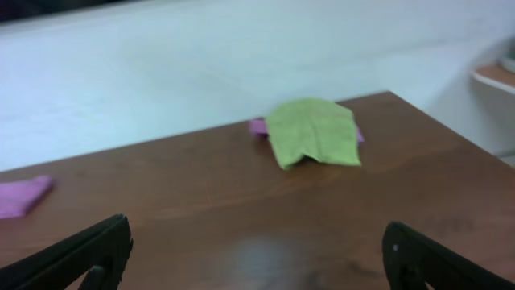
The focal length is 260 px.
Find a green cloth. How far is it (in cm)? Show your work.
Position in the image: (310, 124)
Edge pixels: (268, 134), (355, 131)
Span in pixels = √((355 − 268)² + (134 − 131)²) = 87 px
True span ≈ 21.7 cm
Distance = focal length × true span / span in pixels = 260 × 21.7 / 87 = 64.9 cm
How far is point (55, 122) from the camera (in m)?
0.77
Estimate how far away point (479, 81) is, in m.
0.87
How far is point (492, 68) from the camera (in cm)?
87.1
